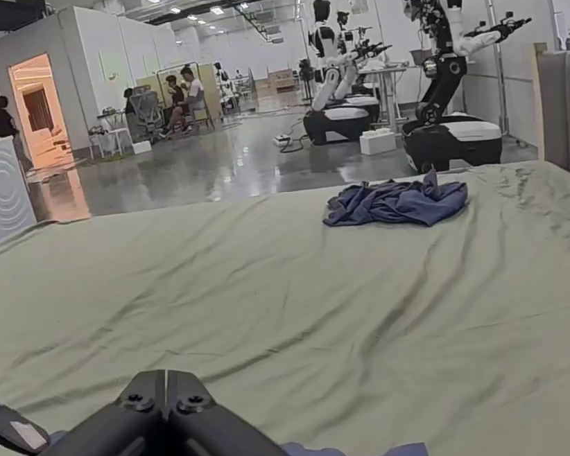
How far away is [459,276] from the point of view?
0.659 meters

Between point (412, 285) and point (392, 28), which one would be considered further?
point (392, 28)

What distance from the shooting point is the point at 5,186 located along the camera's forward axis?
8.468 ft

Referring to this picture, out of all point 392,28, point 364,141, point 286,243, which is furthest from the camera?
point 392,28

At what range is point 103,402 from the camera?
1.458 feet

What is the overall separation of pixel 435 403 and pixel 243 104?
7530 mm

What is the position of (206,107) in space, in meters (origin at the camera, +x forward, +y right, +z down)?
(7.111, -1.400, -2.271)

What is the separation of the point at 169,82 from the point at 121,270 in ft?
22.429

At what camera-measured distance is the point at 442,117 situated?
2.703 metres

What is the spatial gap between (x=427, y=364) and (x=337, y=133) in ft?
12.843

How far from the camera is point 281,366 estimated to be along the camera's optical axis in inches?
20.04

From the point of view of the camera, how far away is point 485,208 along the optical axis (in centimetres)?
91.2

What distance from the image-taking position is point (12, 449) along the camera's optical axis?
25.3 cm

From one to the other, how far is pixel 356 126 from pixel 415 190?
11.025ft

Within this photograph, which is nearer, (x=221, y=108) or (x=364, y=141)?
(x=364, y=141)

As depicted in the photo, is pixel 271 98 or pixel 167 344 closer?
pixel 167 344

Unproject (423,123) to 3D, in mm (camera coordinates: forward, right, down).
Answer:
(2714, 1019, -714)

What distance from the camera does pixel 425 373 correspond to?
0.465 m

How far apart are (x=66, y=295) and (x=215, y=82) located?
7.101 meters

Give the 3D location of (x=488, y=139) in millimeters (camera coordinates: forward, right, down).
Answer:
(2518, 1435, -569)

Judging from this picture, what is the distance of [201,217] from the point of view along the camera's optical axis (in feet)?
3.760

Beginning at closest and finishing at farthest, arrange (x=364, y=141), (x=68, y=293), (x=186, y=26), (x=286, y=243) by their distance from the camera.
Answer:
(x=68, y=293), (x=286, y=243), (x=364, y=141), (x=186, y=26)

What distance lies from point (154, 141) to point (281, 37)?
333.0 cm
